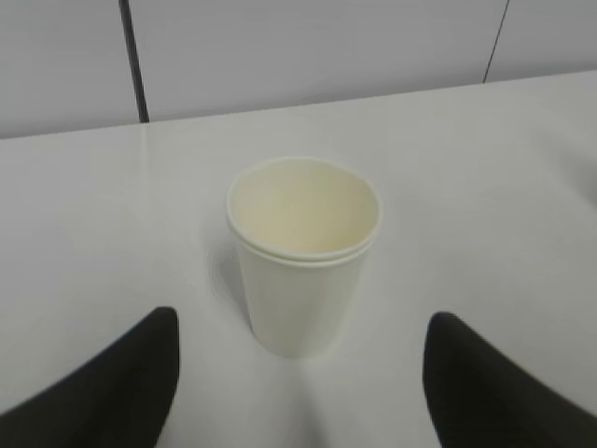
object length the cup (cm): 10.1
measured depth of the cup (cm): 25.9
width (the cup) (cm): 6.4
